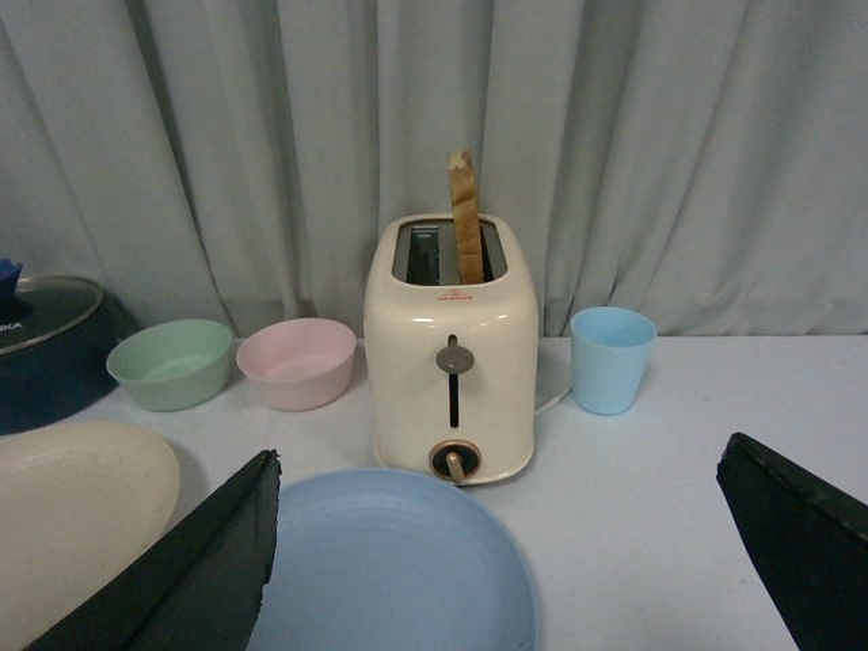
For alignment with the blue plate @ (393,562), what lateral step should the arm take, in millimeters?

36 mm left

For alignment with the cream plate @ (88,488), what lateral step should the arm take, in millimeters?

286 mm left

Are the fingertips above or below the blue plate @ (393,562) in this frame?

above

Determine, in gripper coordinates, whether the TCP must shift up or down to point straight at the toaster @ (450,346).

down

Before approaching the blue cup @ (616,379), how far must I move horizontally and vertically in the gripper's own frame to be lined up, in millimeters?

152 mm right, 205 mm down

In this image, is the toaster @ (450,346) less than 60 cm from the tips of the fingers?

yes

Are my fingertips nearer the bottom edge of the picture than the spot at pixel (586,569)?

no

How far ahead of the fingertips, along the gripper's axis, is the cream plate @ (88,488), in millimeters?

232 mm

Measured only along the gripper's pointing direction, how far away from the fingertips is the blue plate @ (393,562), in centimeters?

16.5 cm

